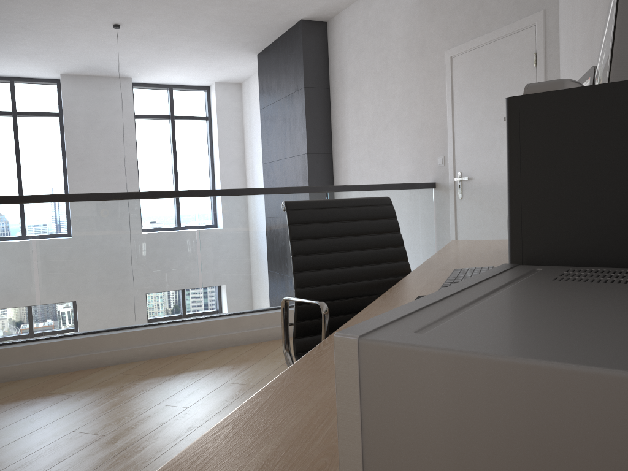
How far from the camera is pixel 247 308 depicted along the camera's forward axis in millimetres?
3936

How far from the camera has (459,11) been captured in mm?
4163

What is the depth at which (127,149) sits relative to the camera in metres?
8.39

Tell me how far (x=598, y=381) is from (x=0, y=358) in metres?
3.65

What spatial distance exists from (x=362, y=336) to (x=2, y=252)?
356 centimetres

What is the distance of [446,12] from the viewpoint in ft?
14.1

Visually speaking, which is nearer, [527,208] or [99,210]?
[527,208]

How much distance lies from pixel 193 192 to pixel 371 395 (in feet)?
11.8

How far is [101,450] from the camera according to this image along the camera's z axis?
7.36 feet

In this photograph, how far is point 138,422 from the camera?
8.25 ft

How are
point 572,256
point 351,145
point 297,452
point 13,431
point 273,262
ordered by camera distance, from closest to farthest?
1. point 572,256
2. point 297,452
3. point 13,431
4. point 273,262
5. point 351,145

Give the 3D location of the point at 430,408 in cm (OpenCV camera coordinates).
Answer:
(5, 7, 23)

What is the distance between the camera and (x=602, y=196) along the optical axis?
0.46 m

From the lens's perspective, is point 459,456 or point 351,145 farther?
point 351,145

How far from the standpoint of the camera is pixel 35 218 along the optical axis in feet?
11.0

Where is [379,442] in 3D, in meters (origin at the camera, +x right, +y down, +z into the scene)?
(0.03, 0.10, 0.25)

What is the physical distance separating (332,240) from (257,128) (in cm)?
681

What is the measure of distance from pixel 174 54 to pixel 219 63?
0.74 metres

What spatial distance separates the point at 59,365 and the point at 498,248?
2.66 meters

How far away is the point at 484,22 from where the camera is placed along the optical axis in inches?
155

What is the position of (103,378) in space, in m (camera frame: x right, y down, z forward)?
(-1.24, 0.84, 3.20)

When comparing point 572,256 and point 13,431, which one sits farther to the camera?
point 13,431

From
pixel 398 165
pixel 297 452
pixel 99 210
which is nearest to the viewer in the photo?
pixel 297 452
